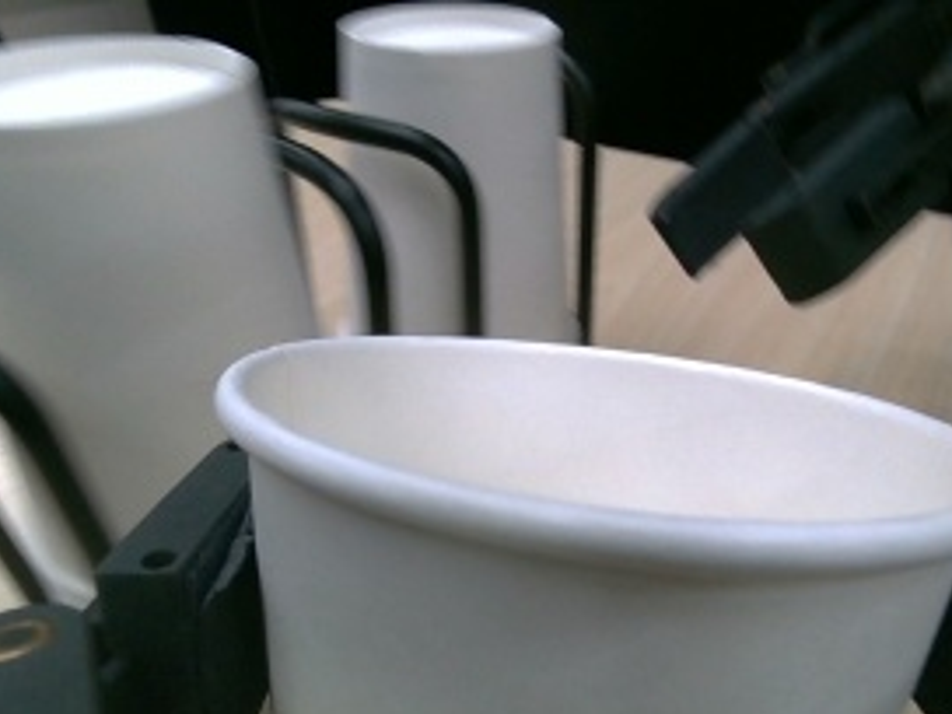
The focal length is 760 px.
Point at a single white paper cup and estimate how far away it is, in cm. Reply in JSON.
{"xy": [593, 579], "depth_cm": 5.0}
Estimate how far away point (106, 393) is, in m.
0.124
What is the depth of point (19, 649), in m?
0.062
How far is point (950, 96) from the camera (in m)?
0.146
